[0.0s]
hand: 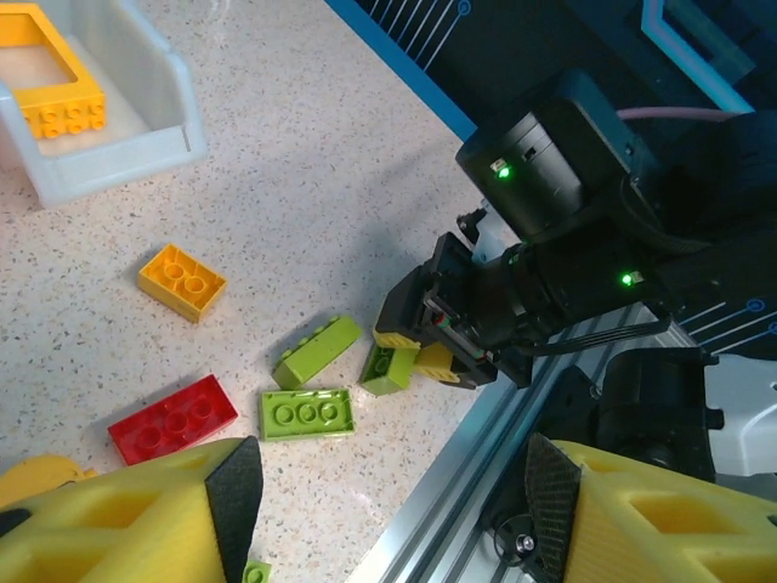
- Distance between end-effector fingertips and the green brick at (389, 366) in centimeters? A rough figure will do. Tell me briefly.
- 25cm.
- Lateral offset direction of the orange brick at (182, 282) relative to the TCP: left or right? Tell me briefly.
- Left!
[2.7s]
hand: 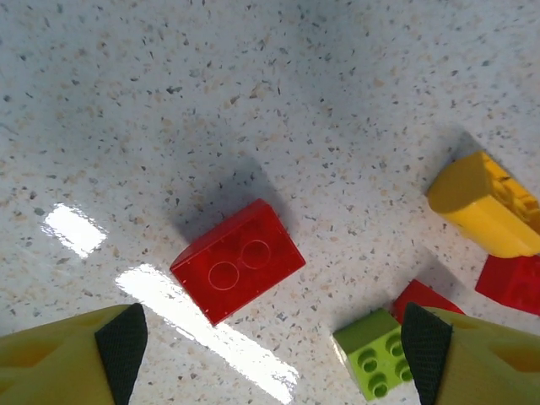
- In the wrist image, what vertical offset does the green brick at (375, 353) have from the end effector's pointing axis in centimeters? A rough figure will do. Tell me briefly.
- Roughly 7cm down.
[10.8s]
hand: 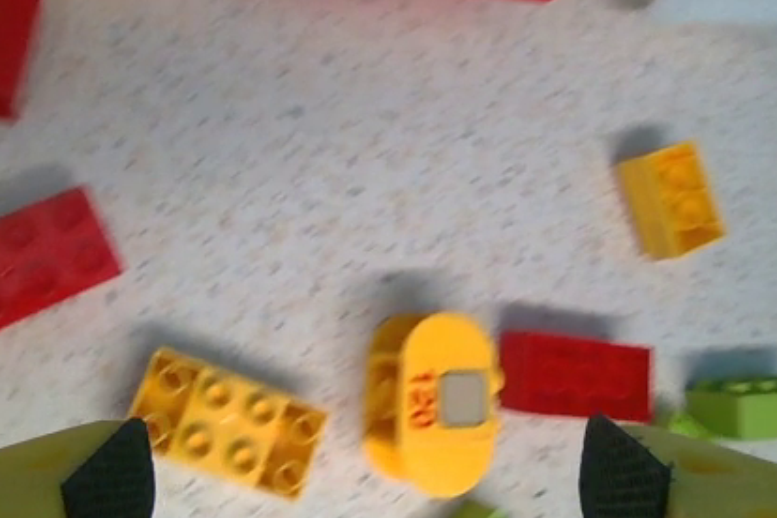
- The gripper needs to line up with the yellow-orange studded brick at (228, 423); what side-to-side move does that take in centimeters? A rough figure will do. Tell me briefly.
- For the yellow-orange studded brick at (228, 423): 5cm to the left.
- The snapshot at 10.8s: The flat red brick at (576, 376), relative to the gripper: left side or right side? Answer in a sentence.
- For the flat red brick at (576, 376), it's right.
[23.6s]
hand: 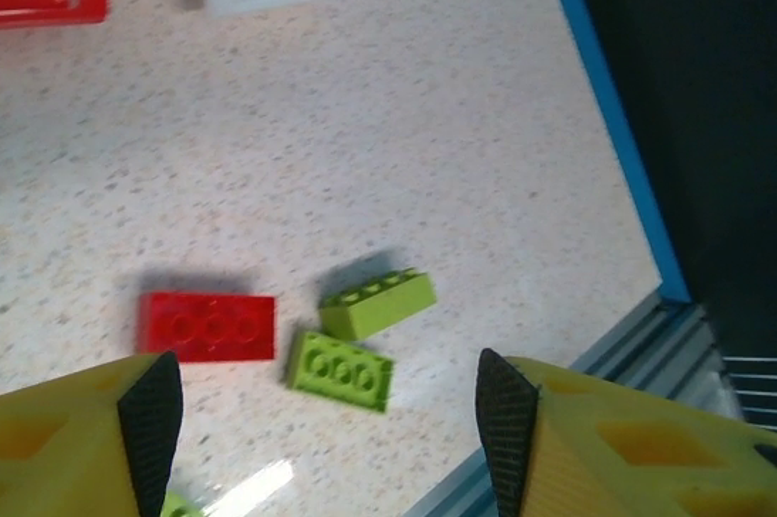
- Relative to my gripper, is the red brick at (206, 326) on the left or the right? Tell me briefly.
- Left, no doubt.
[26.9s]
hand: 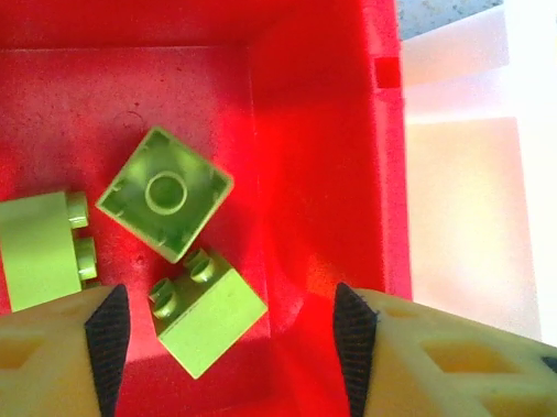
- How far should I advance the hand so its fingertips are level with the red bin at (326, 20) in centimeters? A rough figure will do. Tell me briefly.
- 5cm.
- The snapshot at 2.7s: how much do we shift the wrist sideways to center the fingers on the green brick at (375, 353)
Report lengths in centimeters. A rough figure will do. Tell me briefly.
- Probably 5cm to the right.
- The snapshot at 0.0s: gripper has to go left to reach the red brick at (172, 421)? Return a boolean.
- true
